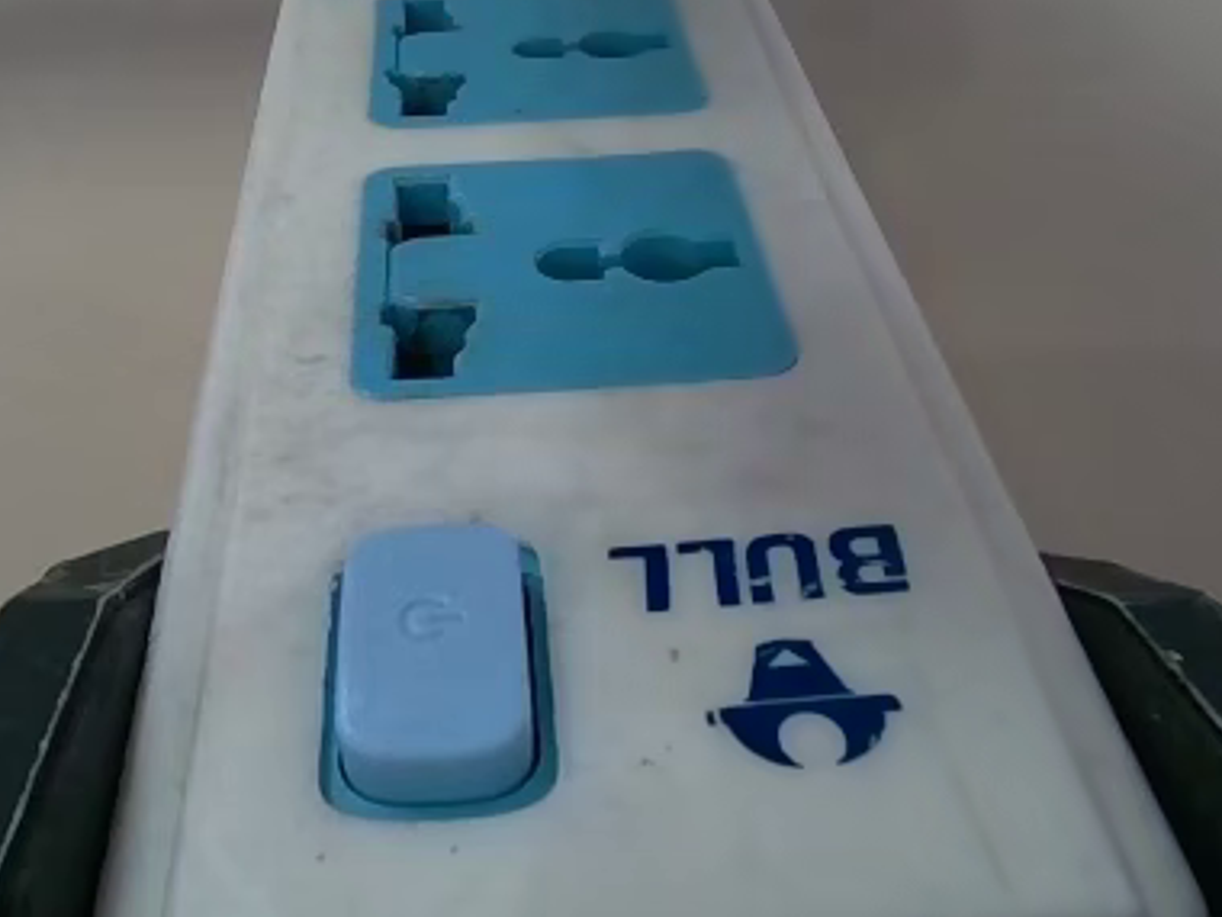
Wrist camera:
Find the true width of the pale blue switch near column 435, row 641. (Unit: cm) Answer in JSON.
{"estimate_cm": 1.0}
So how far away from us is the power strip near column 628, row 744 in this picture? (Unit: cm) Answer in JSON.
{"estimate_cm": 6.7}
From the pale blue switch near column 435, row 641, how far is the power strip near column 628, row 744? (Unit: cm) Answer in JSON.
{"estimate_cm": 1.2}
